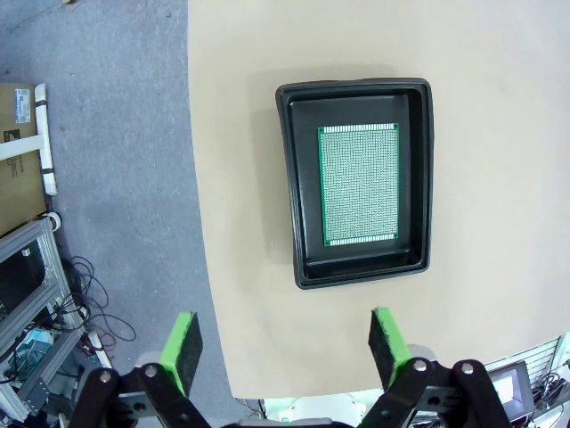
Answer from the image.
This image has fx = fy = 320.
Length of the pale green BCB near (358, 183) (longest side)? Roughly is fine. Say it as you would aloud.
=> One hundred eighteen millimetres
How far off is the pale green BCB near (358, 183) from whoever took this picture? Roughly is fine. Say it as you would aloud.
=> Three hundred five millimetres
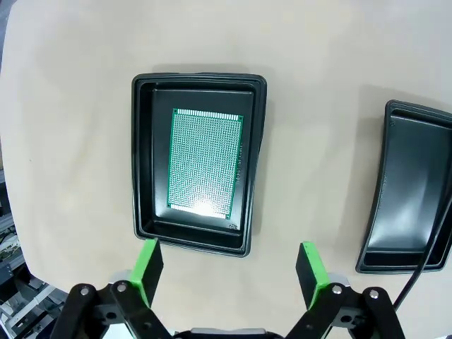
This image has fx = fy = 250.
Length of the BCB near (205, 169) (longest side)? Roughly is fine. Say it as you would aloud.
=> One hundred twenty millimetres
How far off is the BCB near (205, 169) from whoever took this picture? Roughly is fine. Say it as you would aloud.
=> Two hundred eighty-four millimetres
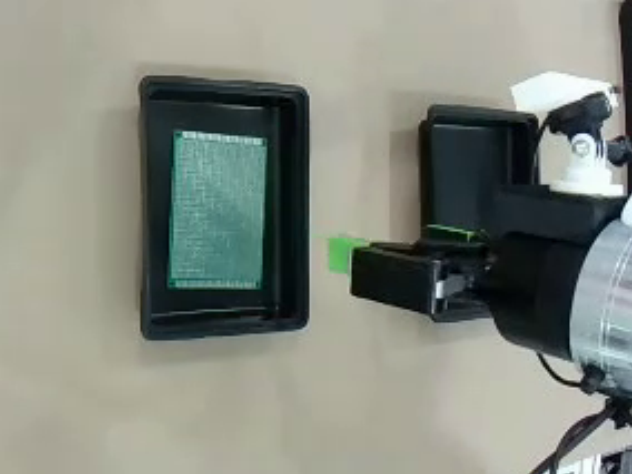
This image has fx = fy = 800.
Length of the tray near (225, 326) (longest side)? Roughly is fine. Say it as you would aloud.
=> One hundred eighty-nine millimetres
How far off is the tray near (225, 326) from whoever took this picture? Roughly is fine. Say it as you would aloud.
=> Six hundred one millimetres
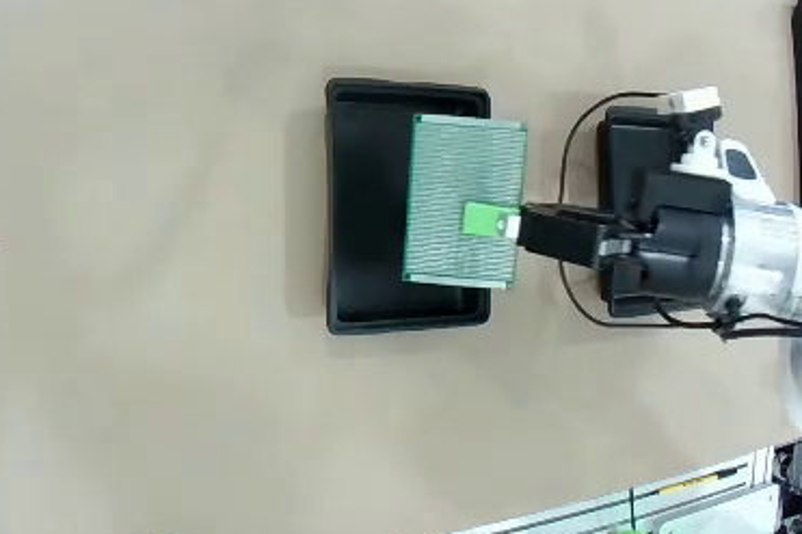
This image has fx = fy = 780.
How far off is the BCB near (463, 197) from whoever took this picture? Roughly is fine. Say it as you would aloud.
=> Five hundred forty-three millimetres
